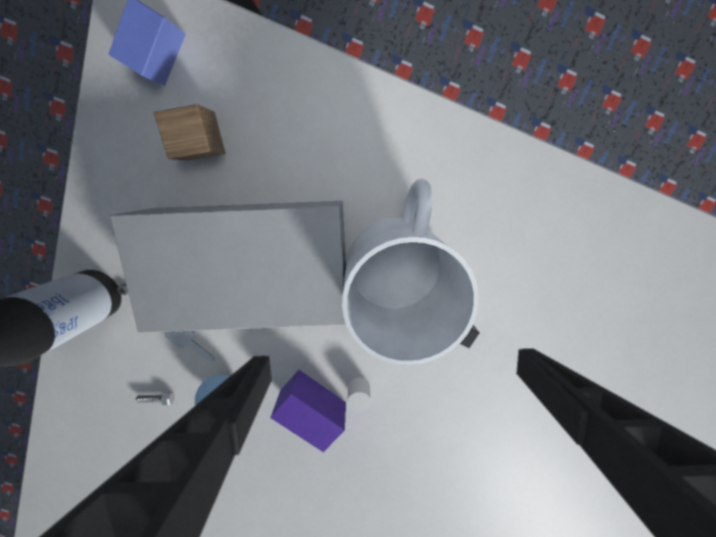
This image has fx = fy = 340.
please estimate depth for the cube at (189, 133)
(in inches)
About 10.3 in.
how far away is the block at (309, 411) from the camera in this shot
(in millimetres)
About 320 mm.
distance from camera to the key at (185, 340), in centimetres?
About 34.3 cm.
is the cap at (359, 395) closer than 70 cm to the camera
Yes.
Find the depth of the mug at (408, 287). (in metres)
About 0.327 m.
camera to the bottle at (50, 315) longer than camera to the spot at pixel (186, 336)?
No.
